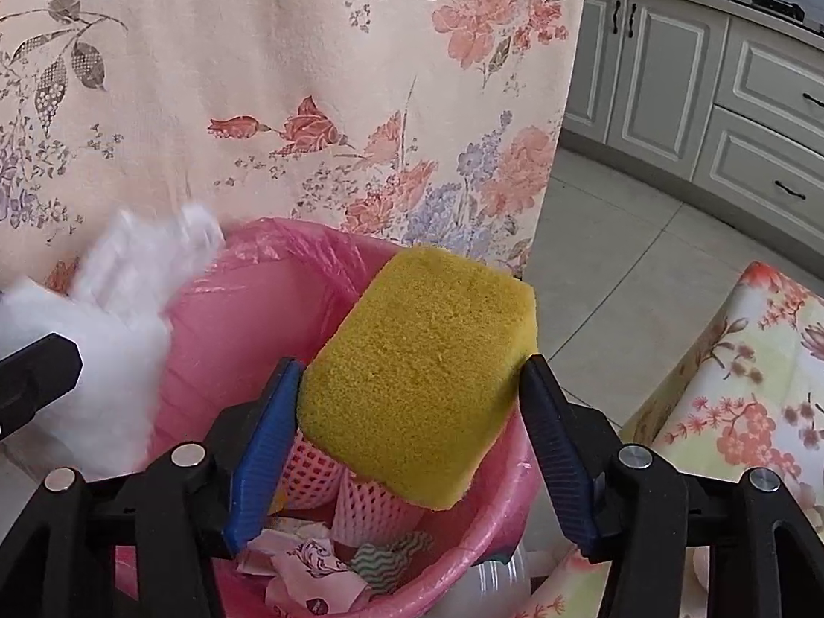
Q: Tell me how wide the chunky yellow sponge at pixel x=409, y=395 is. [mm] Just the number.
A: 49
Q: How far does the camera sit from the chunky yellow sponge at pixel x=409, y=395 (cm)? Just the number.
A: 10.5
